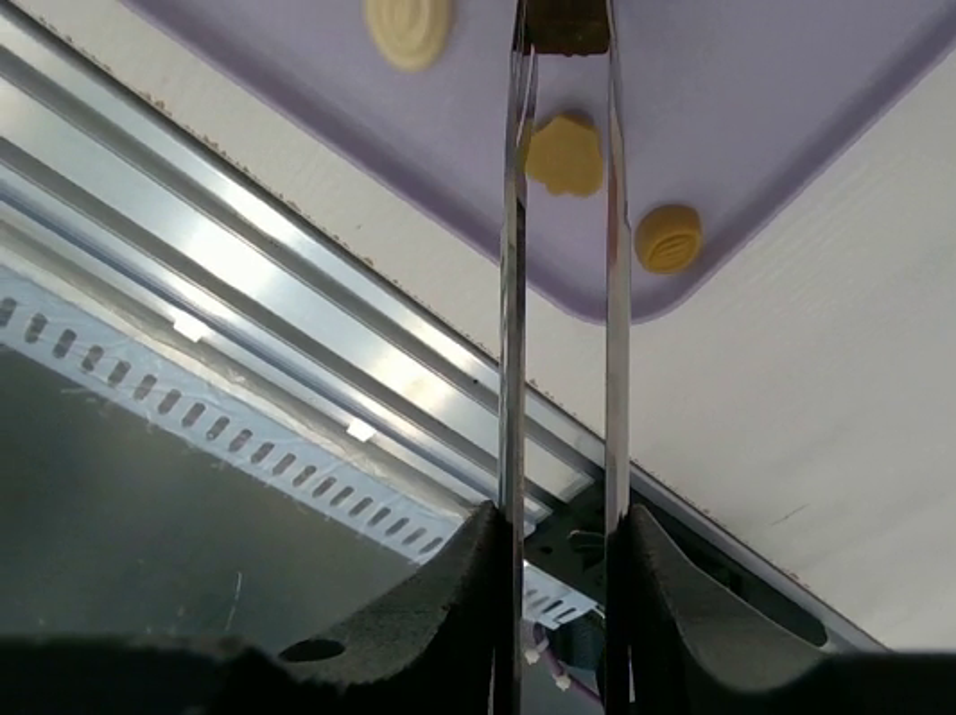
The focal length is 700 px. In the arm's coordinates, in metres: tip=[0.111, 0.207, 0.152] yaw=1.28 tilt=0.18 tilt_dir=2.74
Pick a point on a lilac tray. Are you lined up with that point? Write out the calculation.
Lilac tray: pixel (747, 97)
Going straight down, the gripper lands at: (562, 233)
Offset right in the image ~ 0.060 m
Offset up in the image ~ 0.047 m
Image right, in the arm's axes = (cos(yaw), sin(yaw)) = (cos(1.28), sin(1.28)) = (0.287, 0.958)
Image up, in the arm's axes = (-sin(yaw), cos(yaw)) = (-0.958, 0.287)
Move = offset right * image right + offset up * image up = 0.060 * (0.287, 0.958) + 0.047 * (-0.958, 0.287) = (-0.028, 0.071) m
Goal = tip + move = (0.111, 0.207) + (-0.028, 0.071) = (0.083, 0.278) m
Distance to move = sqrt((-0.028)**2 + 0.071**2) = 0.076 m
Lined up (within 0.02 m)? 0.076 >= 0.02, so no
